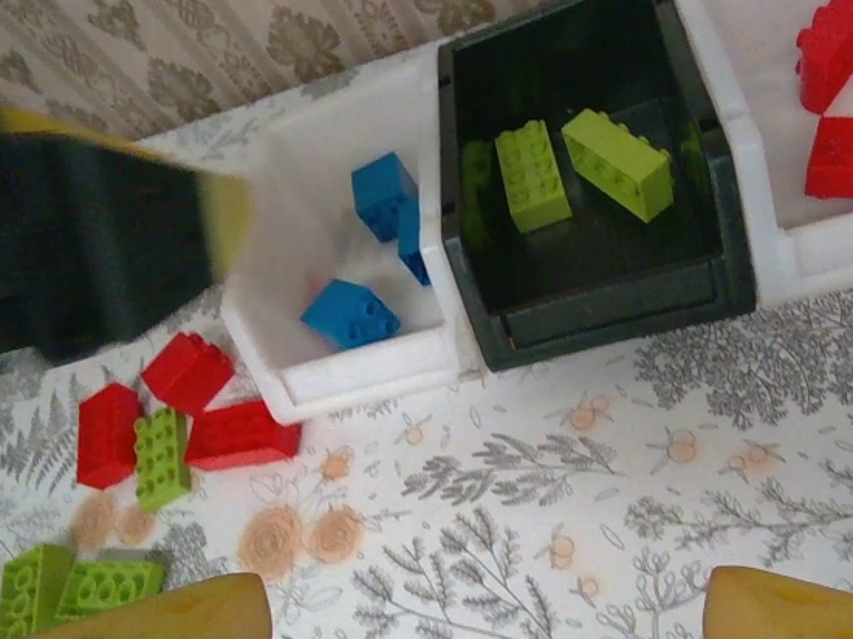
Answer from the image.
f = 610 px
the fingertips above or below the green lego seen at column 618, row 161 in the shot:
Below
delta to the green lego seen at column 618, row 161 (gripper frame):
Right 2.8 in, then up 1.5 in, then forward 9.8 in
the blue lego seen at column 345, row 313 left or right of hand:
Left
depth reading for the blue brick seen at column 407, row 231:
13.3 in
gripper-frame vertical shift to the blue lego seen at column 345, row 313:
Down 1.6 in
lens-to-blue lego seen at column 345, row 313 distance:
13.2 in
